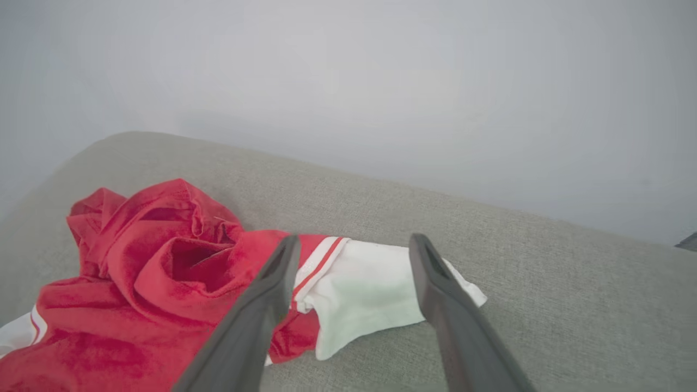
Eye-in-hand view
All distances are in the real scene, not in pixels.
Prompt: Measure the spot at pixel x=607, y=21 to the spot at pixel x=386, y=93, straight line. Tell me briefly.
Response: Somewhere around 22.8 centimetres.

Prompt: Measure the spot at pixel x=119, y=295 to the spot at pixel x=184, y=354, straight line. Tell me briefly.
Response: Somewhere around 8.2 centimetres.

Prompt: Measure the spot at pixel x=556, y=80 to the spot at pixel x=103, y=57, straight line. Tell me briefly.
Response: Somewhere around 79.7 centimetres.

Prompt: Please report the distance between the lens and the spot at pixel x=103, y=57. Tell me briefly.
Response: About 54.1 centimetres.

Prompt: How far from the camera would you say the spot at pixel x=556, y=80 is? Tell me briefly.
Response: Looks like 28.1 centimetres.

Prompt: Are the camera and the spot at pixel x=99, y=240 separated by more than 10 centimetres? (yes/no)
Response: Yes

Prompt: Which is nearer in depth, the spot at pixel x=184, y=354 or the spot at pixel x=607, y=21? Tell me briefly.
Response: The spot at pixel x=184, y=354 sits closer.

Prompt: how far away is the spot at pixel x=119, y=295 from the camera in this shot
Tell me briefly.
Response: 20.4 centimetres.

